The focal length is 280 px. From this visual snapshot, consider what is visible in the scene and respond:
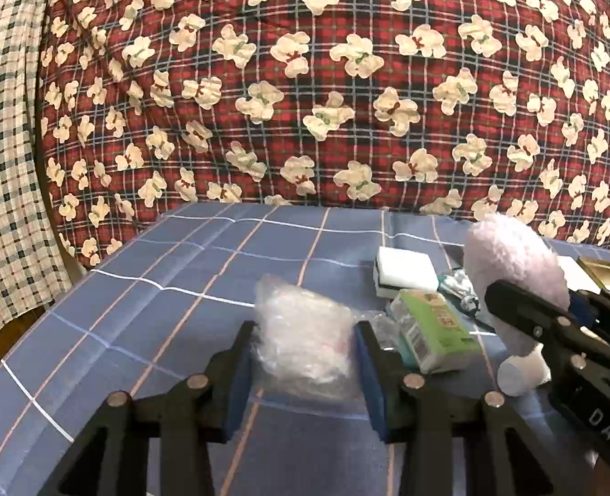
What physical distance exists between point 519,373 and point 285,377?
0.175m

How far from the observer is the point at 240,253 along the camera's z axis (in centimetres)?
33.5

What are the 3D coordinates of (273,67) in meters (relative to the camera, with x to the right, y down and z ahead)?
(-0.048, -0.274, 0.355)

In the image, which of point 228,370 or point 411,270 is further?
point 411,270

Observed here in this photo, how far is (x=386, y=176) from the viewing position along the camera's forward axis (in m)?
0.425

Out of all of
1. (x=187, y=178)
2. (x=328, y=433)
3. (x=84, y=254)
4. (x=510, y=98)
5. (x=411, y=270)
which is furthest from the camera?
(x=84, y=254)

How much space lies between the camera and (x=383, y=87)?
0.347m

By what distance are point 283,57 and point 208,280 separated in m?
0.334

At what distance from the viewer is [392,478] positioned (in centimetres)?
11.1

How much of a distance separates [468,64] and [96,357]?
58.1 centimetres

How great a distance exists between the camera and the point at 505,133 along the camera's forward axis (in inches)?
13.52

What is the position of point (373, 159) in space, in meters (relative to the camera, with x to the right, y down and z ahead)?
(0.108, -0.139, 0.412)

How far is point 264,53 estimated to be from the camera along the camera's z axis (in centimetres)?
34.5

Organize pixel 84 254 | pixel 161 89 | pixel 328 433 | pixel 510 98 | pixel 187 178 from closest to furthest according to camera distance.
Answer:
pixel 328 433
pixel 510 98
pixel 161 89
pixel 187 178
pixel 84 254

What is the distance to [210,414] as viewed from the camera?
2.48 inches

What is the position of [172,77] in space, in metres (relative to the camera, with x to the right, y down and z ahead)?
(-0.228, -0.297, 0.374)

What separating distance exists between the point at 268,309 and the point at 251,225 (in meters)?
0.310

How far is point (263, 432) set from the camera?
142 mm

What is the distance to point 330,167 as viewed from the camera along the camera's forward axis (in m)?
0.433

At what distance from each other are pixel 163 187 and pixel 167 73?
24.6 centimetres

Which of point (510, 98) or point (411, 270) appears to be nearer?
point (411, 270)

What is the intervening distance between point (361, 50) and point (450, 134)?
0.187m

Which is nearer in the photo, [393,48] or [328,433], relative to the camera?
[328,433]
